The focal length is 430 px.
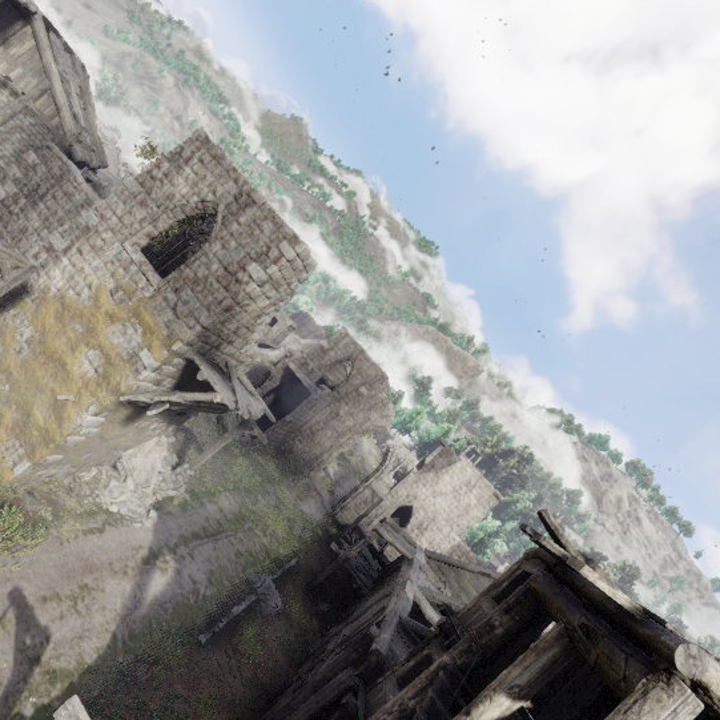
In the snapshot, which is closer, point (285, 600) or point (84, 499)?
point (84, 499)

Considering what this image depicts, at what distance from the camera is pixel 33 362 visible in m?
13.1

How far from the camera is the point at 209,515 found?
20.3 meters

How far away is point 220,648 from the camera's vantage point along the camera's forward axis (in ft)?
49.8

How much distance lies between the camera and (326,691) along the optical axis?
1146 centimetres

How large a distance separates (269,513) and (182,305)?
52.9 ft

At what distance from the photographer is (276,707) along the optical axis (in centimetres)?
1396

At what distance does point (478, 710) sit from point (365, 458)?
181 feet

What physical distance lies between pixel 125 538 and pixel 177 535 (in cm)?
276

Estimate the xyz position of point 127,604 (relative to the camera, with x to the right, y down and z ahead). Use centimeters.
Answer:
(-699, 728, 1310)

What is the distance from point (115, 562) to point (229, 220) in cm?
1151

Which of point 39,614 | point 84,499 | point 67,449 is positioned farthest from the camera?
point 84,499

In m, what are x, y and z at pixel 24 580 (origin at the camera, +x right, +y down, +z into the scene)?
(-8.50, 5.55, 11.01)

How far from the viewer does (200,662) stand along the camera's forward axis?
46.5 ft

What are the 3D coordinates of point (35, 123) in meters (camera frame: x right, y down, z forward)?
(-15.83, -11.57, 19.91)

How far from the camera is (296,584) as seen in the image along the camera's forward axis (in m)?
22.7

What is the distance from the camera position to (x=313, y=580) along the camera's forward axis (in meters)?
23.3

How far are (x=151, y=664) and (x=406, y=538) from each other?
1702cm

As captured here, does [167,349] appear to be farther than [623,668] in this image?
Yes

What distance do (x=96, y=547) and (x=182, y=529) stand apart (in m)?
4.56

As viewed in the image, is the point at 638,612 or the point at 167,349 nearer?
the point at 638,612

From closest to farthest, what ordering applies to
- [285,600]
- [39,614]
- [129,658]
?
[39,614], [129,658], [285,600]

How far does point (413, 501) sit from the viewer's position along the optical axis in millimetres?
34430
